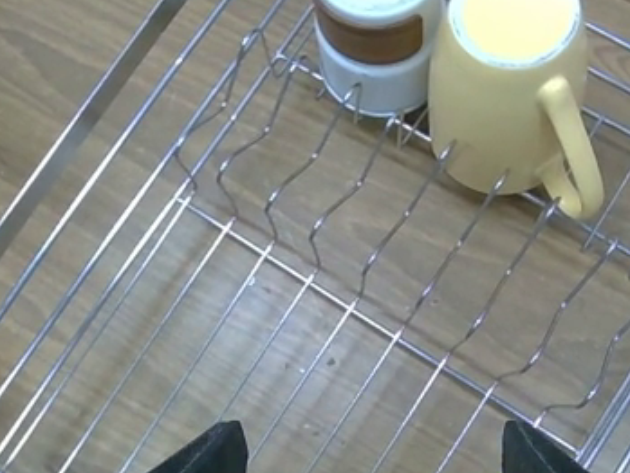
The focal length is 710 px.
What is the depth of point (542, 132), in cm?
33.6
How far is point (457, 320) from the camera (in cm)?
41.9
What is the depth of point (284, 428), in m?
0.420
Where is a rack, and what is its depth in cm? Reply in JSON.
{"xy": [228, 246], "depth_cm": 44.3}
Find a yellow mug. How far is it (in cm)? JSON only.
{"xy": [509, 60], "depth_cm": 30.2}
